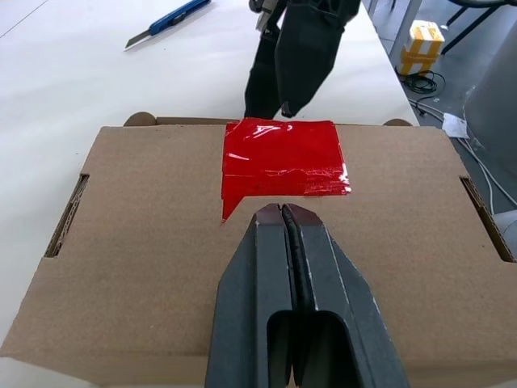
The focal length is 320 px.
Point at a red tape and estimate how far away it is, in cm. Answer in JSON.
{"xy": [271, 158], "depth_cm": 12.3}
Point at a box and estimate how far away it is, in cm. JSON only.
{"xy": [117, 307], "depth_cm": 8.9}
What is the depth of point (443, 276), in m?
0.10
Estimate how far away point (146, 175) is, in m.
0.12
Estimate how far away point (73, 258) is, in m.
0.10
